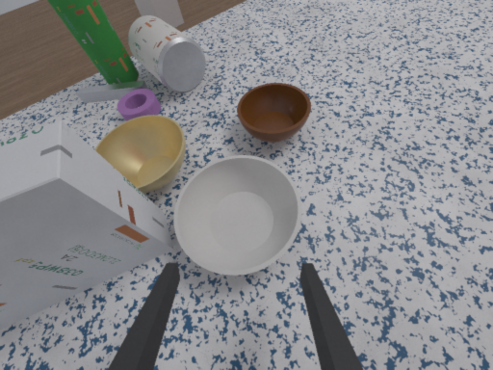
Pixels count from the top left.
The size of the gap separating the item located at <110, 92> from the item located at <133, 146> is 0.109 m.
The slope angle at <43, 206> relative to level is 90°.
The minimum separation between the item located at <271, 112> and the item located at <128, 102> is 0.131 m.
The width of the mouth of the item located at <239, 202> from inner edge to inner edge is 0.106 m.
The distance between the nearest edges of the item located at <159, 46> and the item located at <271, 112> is 0.104 m.
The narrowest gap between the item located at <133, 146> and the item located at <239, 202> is 0.019 m.
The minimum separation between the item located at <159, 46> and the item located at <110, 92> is 0.016 m.
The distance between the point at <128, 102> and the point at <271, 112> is 0.209 m.
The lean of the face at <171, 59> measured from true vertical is 0°.
